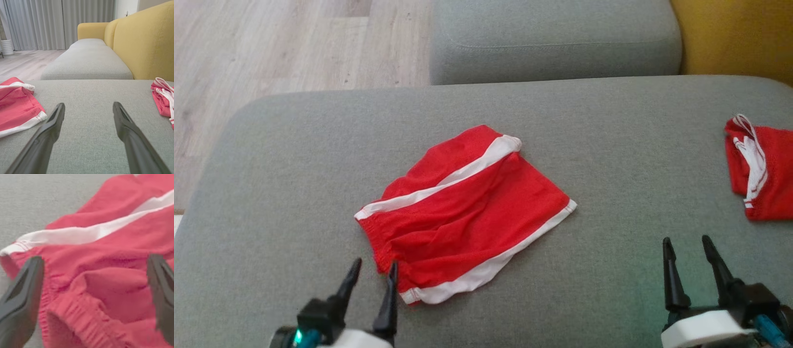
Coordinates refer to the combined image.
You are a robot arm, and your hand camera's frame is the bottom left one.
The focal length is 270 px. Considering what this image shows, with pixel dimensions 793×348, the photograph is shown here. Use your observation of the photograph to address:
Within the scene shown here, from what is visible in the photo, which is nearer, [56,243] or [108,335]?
[108,335]

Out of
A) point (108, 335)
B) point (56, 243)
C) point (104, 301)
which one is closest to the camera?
point (108, 335)

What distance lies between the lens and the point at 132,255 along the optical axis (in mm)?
227

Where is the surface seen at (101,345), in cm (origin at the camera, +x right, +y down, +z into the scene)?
(0.8, 4.7, 15.1)

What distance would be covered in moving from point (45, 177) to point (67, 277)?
0.26 metres

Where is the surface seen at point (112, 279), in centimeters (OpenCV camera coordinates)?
(1.8, 1.3, 18.5)

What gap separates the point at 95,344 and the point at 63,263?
3.19 inches

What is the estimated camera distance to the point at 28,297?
0.09 meters

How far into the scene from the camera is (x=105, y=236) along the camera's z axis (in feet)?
0.82

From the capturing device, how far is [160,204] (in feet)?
0.87

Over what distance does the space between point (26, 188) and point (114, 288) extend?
9.94 inches

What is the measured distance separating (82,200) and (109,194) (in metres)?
0.08

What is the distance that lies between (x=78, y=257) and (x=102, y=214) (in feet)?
0.24

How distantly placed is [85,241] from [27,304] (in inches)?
6.44

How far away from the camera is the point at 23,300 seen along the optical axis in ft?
0.27

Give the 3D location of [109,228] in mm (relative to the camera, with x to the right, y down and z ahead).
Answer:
(22, -32, 254)

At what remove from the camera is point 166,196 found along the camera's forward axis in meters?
0.27

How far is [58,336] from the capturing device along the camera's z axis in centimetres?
17.5

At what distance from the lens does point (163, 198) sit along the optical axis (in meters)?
0.27

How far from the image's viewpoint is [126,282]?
0.19 metres

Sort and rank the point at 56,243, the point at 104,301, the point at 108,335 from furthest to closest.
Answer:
the point at 56,243 > the point at 104,301 > the point at 108,335
